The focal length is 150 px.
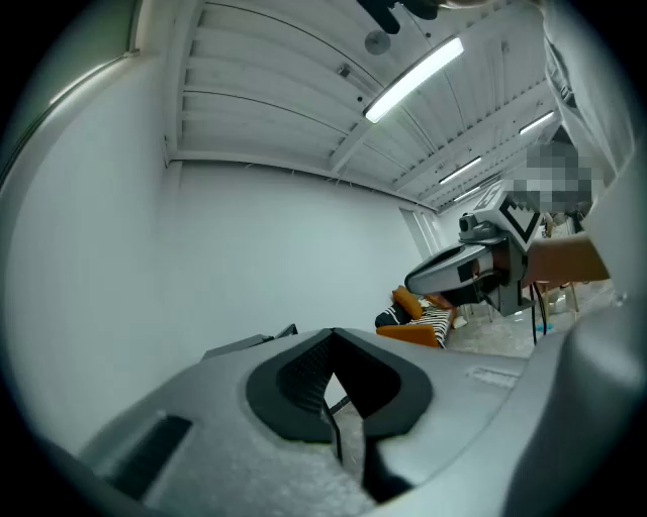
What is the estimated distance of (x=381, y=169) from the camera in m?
2.399

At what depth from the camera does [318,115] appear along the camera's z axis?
122.3cm

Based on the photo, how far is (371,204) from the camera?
256.4 centimetres

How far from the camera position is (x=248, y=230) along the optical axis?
1.252 m

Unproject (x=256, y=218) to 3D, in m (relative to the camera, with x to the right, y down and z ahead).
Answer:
(-0.645, -0.356, 1.330)

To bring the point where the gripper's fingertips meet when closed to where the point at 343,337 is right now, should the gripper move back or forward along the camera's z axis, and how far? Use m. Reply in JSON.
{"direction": "back", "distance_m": 0.021}

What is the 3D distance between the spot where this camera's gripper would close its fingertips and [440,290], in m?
0.128

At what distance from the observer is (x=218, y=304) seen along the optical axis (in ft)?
3.081

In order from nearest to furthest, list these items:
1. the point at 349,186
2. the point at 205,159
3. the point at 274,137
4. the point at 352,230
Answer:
the point at 205,159
the point at 274,137
the point at 352,230
the point at 349,186

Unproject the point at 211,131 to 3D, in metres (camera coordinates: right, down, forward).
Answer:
(-1.052, -1.161, 0.975)

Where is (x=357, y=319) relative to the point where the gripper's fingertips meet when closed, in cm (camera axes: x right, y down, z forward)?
(33.8, 63.3, 146.0)

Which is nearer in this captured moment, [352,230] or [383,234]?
[352,230]

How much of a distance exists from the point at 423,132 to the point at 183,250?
317.2cm

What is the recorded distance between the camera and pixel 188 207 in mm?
999

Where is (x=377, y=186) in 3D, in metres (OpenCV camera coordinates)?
(0.960, -1.304, 2.592)

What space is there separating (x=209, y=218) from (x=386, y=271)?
7.288 ft

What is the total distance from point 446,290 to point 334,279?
145.2 centimetres

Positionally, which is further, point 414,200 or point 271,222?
point 414,200

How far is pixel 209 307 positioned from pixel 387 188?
10.761 ft

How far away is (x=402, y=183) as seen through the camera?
9.166 feet

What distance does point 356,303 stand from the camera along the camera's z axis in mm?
1640

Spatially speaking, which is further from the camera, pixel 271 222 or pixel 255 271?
pixel 271 222

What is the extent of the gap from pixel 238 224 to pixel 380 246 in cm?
192.4

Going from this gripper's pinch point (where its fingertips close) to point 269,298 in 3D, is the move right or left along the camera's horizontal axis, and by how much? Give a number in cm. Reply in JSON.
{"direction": "left", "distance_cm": 45.8}

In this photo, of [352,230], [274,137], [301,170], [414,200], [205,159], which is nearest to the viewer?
[205,159]

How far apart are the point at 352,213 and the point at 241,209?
4.842 feet

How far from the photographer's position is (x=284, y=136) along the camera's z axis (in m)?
1.362
